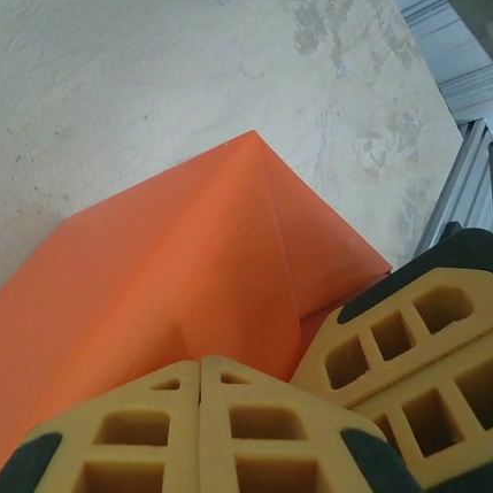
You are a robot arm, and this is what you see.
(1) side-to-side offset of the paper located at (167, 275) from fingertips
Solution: left: 0.7 centimeters
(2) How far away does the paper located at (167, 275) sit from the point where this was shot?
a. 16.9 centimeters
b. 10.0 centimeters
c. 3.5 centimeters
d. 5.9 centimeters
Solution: b. 10.0 centimeters
